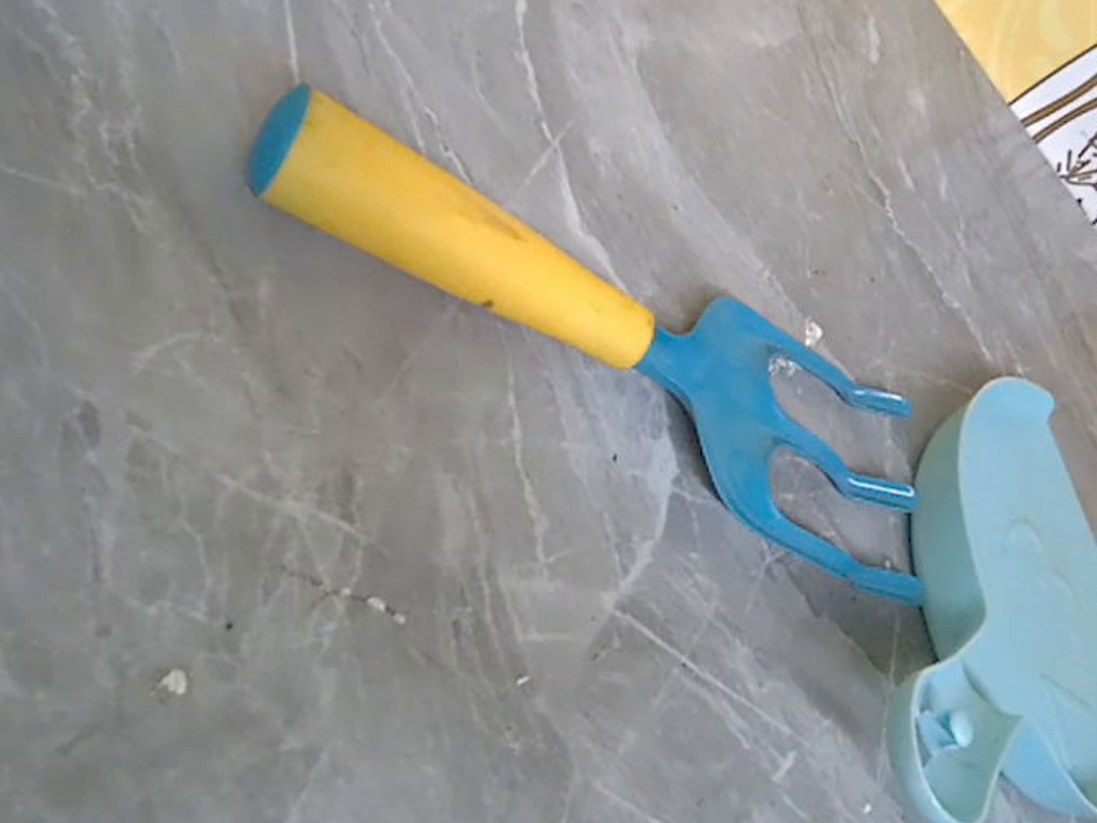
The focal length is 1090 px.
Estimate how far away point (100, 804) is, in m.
0.187
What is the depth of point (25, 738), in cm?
18.3
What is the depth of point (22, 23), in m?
0.220
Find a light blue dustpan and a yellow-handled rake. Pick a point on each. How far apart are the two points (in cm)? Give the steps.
Light blue dustpan: at (1024, 578), depth ≈ 40.2 cm
Yellow-handled rake: at (328, 170), depth ≈ 23.2 cm
Difference across the image ≈ 22.3 cm
Depth difference = 40.2 − 23.2 = 17.0 cm
Distance = √(difference across the image² + depth difference²) = √(22.3² + 17.0²) = 28.0 cm
